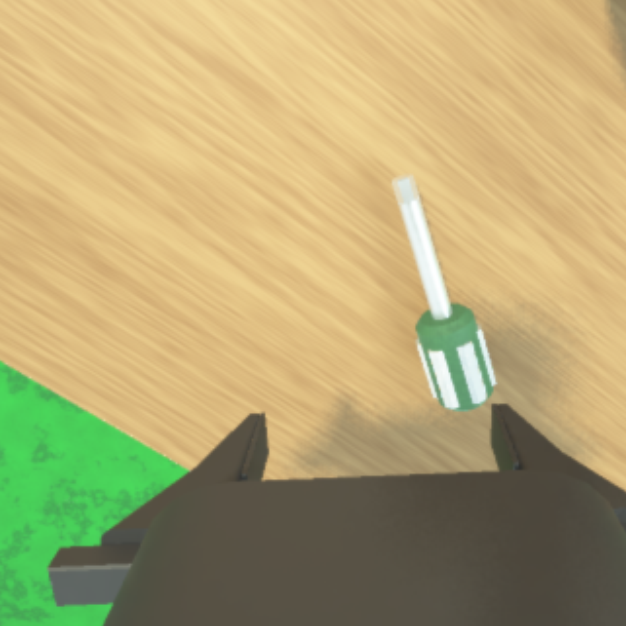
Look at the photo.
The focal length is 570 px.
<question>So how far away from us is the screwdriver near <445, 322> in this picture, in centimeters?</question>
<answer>It's 23.5 cm away.</answer>
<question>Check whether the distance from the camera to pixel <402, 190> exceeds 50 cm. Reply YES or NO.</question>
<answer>NO.</answer>
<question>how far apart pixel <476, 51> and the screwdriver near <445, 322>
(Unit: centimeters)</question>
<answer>Around 11.2 cm.</answer>
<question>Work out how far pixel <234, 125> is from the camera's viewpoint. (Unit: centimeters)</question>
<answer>Depth: 22.8 cm.</answer>
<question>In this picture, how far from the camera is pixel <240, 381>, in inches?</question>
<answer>About 10.9 in.</answer>
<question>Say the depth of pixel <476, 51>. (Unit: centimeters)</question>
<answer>Maybe 20.8 cm.</answer>
